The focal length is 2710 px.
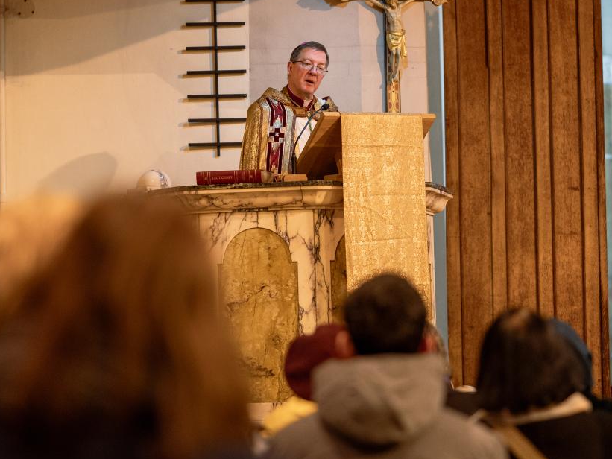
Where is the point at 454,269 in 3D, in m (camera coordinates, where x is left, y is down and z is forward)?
(-1.20, 0.32, 21.96)

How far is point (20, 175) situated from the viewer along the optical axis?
20.1 metres

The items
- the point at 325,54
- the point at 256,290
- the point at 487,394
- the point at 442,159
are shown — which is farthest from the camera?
the point at 442,159

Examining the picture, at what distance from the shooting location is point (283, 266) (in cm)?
1343

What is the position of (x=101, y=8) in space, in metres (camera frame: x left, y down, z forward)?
(1.52, -1.64, 20.15)

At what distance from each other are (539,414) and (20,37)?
1467 cm

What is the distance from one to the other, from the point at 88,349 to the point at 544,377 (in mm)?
2942

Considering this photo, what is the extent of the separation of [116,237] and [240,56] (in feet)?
56.5

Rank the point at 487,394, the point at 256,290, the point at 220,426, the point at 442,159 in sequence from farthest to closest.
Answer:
the point at 442,159, the point at 256,290, the point at 487,394, the point at 220,426

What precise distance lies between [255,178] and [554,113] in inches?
330

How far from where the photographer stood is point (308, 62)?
17.2m

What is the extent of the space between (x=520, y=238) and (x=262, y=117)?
17.7ft

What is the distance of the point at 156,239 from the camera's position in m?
2.89

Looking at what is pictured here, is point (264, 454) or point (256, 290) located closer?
point (264, 454)

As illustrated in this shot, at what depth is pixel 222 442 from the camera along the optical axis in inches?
116

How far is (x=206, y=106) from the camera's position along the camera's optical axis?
20.0 meters

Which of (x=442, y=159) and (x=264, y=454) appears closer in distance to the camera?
(x=264, y=454)

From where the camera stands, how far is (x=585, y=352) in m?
6.09

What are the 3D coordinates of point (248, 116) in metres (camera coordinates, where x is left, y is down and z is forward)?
(0.36, -0.71, 17.03)

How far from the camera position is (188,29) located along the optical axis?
20088mm

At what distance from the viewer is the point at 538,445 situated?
5.86 m

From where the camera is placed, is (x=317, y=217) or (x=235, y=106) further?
(x=235, y=106)

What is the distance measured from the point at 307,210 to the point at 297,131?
3.68m
